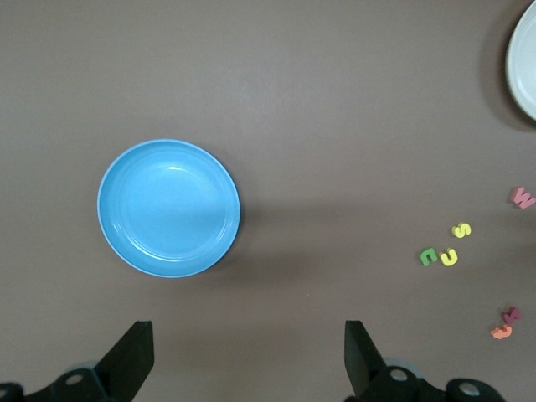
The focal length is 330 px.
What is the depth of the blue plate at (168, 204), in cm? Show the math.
Physical size: about 19.6 cm
Opposite edges: (97, 208), (239, 208)
Size in the image = 239 - 97 = 142 px
Distance = focal length * physical size / size in the image = 330 * 19.6 / 142 = 45.5 cm
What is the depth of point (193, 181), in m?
0.466
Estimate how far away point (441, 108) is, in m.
0.471
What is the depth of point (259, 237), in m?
0.491
